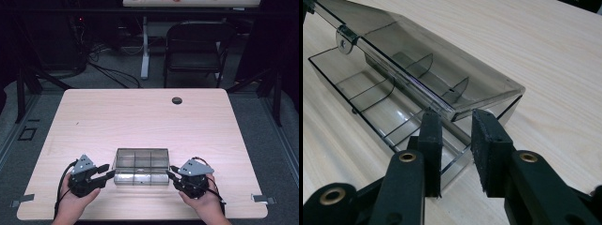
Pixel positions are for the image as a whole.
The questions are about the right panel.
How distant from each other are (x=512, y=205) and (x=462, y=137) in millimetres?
137

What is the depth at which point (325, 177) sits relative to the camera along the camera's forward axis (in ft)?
0.55

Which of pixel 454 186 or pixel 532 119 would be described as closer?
pixel 454 186

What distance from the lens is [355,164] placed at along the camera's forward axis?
17.9 centimetres

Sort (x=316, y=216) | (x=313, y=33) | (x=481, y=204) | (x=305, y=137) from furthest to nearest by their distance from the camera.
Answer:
(x=313, y=33)
(x=305, y=137)
(x=481, y=204)
(x=316, y=216)

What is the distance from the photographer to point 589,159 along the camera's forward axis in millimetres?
208

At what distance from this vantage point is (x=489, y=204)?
0.17 meters

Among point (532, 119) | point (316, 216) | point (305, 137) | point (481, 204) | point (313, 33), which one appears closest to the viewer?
point (316, 216)

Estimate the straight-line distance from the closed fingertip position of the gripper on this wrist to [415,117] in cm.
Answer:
11.1

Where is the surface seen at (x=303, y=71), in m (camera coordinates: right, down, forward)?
(-0.192, -0.052, 0.247)

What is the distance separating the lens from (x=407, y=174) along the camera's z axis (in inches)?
2.34

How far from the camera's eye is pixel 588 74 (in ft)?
0.98

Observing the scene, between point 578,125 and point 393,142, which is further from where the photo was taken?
point 578,125

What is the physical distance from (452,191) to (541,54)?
0.830 feet

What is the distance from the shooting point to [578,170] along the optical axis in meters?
0.20

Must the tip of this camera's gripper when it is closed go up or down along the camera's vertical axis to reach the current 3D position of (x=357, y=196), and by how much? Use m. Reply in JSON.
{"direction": "down", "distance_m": 0.018}

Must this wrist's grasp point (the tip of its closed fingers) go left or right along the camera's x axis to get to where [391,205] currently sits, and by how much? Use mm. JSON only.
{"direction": "left", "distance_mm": 16}

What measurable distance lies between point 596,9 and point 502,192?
2.04m

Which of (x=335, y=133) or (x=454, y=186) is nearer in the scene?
(x=454, y=186)

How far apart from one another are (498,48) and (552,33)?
118 millimetres

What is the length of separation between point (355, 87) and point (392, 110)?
0.06m

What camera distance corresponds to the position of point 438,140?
0.230ft

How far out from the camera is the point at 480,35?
34.0 centimetres

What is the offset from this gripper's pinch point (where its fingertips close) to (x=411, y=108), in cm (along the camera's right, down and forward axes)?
(-4.7, -1.1, 11.1)

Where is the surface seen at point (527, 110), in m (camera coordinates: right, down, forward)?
(0.087, -0.003, 0.243)

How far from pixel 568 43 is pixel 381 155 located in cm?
34.2

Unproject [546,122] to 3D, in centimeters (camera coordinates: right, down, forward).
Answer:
(10.4, 1.1, 23.4)
